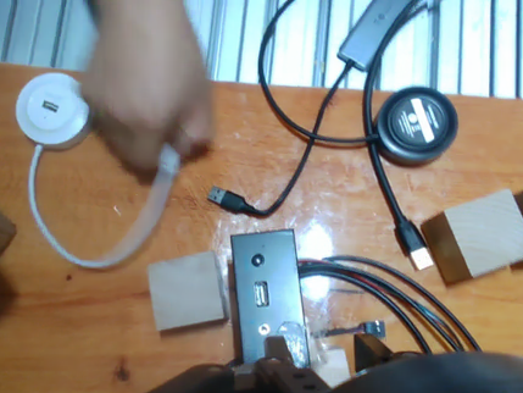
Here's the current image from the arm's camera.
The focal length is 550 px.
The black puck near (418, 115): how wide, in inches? roughly 2.4 in
